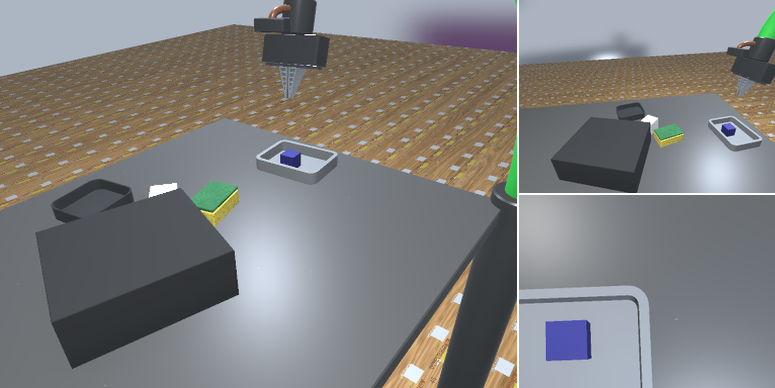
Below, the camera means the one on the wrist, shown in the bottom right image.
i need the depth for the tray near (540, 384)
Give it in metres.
0.240 metres
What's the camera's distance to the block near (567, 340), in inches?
8.7 inches
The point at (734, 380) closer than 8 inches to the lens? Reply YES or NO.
NO
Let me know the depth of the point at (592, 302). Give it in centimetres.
25.7 centimetres
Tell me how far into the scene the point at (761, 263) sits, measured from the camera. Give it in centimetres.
28.0 centimetres
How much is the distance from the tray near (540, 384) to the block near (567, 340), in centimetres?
5.6 centimetres
